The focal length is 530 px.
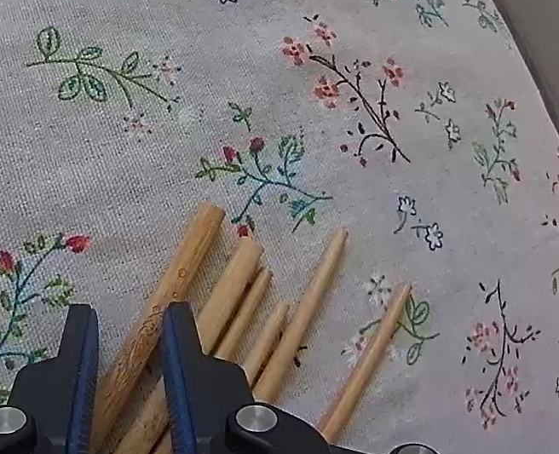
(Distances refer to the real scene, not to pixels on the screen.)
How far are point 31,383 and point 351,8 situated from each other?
0.176 m

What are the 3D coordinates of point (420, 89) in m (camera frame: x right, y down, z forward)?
(0.059, -0.053, 0.202)

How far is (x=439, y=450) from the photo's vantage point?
0.556 feet

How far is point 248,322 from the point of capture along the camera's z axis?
0.143m

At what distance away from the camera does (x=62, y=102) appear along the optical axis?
0.134m

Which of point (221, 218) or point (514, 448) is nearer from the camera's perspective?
point (221, 218)

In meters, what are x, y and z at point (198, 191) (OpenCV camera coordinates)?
(-0.023, -0.010, 0.147)

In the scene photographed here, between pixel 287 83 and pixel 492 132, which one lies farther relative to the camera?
pixel 492 132

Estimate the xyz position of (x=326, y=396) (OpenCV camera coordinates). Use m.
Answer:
(0.016, 0.050, 0.152)

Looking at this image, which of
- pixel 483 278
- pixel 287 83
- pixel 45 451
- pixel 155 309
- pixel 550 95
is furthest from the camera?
pixel 550 95

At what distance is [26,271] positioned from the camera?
0.120 m

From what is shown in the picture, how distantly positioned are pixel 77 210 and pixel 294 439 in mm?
84

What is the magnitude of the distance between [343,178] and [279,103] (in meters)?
0.032

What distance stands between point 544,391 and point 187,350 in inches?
7.03

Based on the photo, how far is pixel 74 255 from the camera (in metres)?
0.126

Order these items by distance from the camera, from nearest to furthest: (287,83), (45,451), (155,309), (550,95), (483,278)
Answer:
(45,451) → (155,309) → (287,83) → (483,278) → (550,95)

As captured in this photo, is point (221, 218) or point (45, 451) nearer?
point (45, 451)

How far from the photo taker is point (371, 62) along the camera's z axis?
7.57 inches

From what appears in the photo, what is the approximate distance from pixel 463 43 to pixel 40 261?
0.203 m

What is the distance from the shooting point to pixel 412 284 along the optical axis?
0.581 feet

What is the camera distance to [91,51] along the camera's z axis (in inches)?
5.57

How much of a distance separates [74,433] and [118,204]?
0.072 meters

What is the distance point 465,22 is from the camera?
23.1 centimetres
